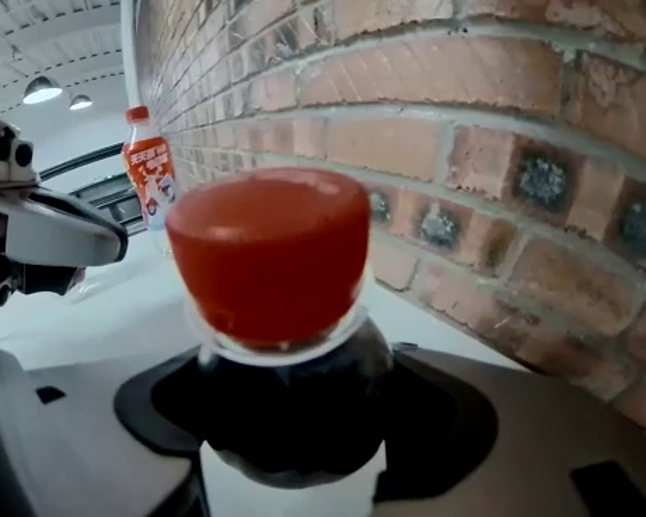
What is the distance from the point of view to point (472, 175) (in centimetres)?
13.1

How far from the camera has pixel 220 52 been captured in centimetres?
25.9

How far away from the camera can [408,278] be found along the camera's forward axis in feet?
0.704

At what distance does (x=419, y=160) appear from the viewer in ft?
0.505

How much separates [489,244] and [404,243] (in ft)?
0.251

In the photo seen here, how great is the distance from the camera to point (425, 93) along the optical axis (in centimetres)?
12.3

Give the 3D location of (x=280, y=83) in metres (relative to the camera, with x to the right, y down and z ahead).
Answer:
(-0.049, -0.220, 0.210)

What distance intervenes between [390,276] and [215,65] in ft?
1.652

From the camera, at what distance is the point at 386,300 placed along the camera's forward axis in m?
0.234

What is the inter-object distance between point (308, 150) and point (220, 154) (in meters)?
0.322

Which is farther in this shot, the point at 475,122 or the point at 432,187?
the point at 432,187

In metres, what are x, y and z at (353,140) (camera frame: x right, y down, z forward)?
(0.032, -0.114, 0.186)

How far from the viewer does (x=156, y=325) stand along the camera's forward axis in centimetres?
18.4

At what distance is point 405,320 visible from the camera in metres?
0.212

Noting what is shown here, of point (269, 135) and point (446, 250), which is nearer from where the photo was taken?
point (446, 250)

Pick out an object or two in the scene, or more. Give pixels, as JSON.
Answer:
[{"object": "cola bottle", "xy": [271, 252]}]

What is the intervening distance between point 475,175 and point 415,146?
0.052 metres

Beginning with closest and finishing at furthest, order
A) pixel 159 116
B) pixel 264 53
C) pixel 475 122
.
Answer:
pixel 475 122 → pixel 264 53 → pixel 159 116
